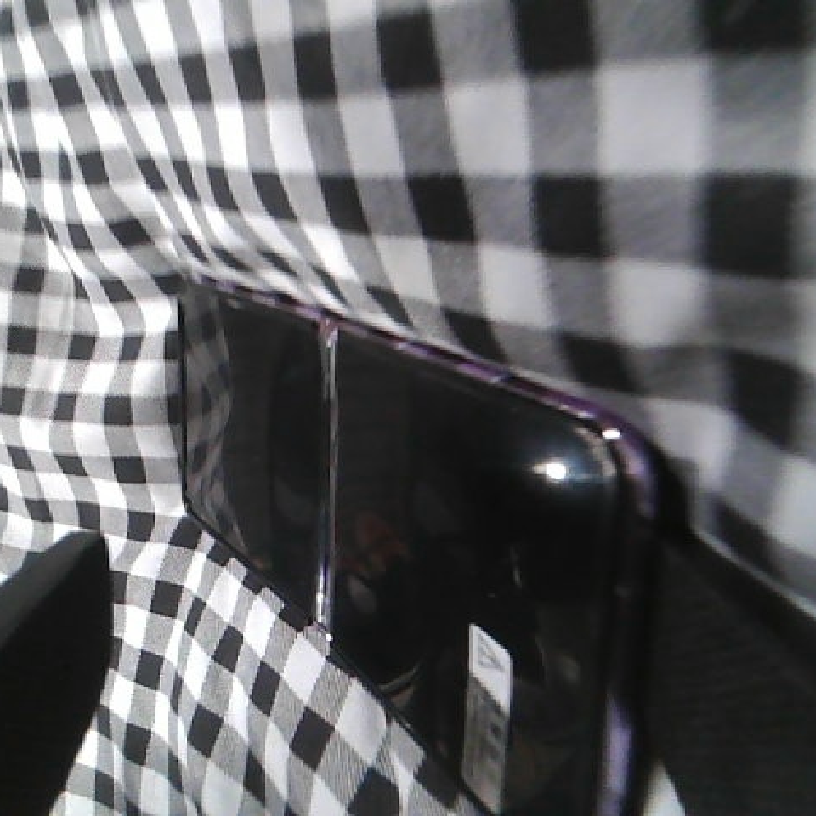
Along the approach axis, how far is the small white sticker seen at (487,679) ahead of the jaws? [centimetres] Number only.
1.0
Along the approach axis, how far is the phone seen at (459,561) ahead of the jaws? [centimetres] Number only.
1.9
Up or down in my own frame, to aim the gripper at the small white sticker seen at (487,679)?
down
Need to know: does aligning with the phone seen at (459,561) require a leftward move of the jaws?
Nope.
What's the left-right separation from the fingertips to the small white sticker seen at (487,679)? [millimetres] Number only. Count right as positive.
+18
